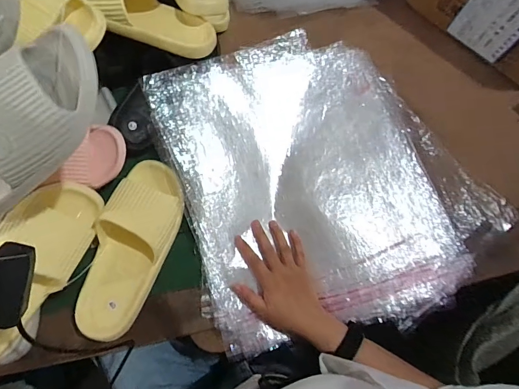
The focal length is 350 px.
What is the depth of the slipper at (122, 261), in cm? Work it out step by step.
Edges: (166, 165), (85, 337)
Actual span across the line of sight ~ 27.7 cm
Apparent span = sqrt((166 - 85)**2 + (337 - 165)**2) = 190 px
Depth = focal length * actual span / apparent span = 350 * 27.7 / 190 = 51.0 cm
